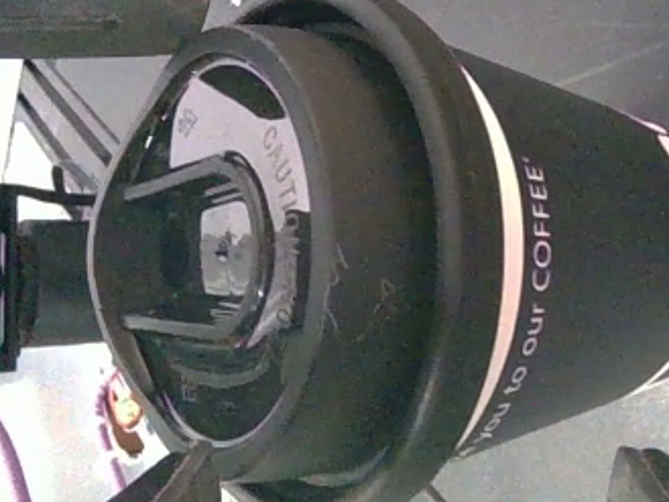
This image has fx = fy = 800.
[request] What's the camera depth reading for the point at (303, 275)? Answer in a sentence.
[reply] The range from the camera to the point at (303, 275) is 10.6 centimeters.
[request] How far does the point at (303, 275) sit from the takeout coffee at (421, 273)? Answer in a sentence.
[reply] The distance of the takeout coffee at (421, 273) from the point at (303, 275) is about 1.6 centimeters.
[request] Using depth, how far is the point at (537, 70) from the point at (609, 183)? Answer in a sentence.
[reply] The direct distance between the point at (537, 70) and the point at (609, 183) works out to 10.7 centimeters.
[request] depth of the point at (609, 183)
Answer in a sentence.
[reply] From where the picture was taken, the point at (609, 183) is about 12.9 centimeters away.
